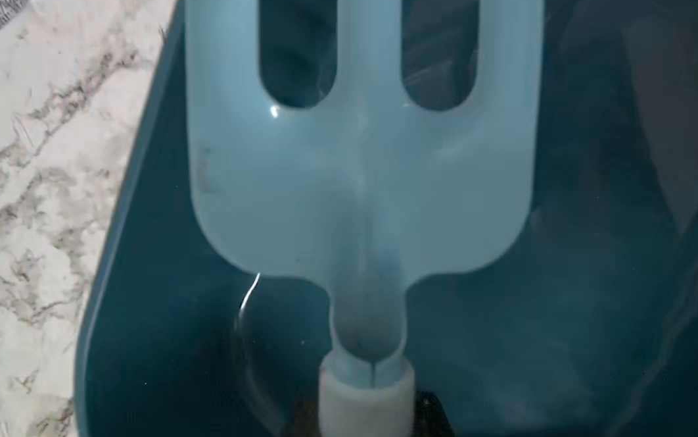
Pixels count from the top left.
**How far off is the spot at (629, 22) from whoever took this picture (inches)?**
4.9

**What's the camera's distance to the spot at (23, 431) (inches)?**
11.4

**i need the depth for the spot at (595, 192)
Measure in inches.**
5.3

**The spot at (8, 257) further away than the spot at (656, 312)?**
yes

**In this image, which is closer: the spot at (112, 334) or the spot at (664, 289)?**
spot at (664, 289)

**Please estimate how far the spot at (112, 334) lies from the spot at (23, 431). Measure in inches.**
8.0

